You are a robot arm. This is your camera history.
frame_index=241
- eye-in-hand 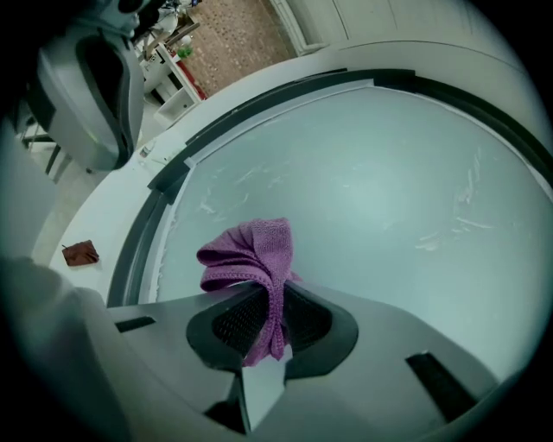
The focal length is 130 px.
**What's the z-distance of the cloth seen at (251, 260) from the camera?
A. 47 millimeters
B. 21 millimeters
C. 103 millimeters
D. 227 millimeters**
C. 103 millimeters

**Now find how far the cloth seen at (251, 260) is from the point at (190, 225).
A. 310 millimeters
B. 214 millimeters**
A. 310 millimeters

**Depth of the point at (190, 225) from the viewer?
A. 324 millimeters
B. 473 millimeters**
A. 324 millimeters

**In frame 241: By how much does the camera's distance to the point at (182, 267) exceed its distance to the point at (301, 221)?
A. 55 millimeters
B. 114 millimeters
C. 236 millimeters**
A. 55 millimeters

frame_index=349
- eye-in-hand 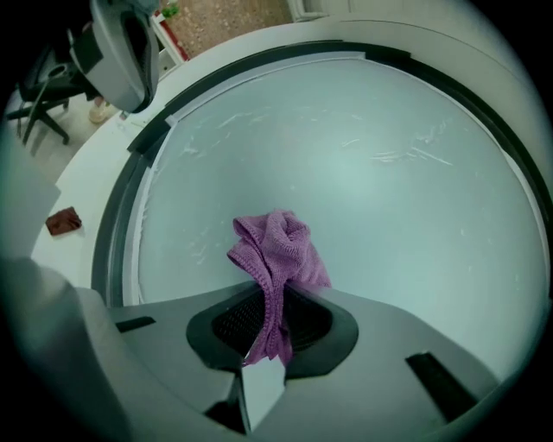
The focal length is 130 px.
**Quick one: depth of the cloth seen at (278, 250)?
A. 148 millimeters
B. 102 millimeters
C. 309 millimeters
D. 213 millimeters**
B. 102 millimeters

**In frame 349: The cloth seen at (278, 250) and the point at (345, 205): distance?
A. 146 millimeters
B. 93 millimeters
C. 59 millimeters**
B. 93 millimeters

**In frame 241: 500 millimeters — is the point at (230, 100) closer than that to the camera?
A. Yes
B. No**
B. No

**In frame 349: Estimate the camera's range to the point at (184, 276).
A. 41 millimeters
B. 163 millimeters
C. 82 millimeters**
B. 163 millimeters

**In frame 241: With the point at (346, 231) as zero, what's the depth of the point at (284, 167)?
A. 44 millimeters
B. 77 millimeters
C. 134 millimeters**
C. 134 millimeters

